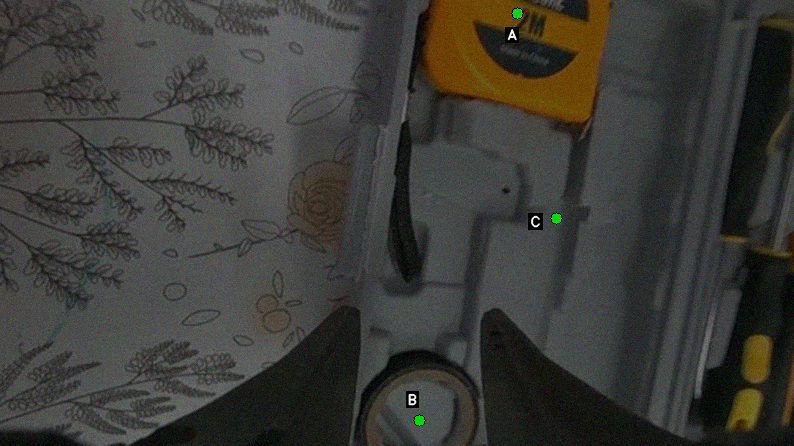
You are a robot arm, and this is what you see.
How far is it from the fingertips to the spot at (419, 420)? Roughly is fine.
0.07 meters
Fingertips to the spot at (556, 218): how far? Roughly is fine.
0.09 meters
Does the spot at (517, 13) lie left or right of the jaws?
Right
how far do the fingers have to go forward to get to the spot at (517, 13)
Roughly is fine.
0.09 meters
